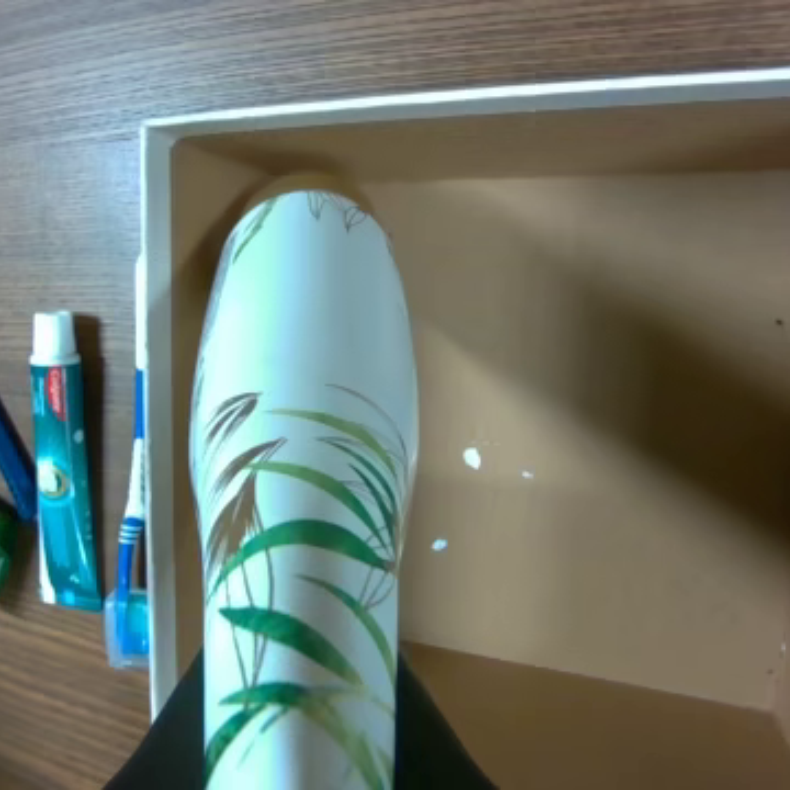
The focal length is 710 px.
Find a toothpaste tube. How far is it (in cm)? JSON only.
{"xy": [58, 398], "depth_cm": 31.7}
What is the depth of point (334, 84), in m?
0.272
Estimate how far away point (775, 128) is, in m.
0.165
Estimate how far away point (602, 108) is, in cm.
15.3
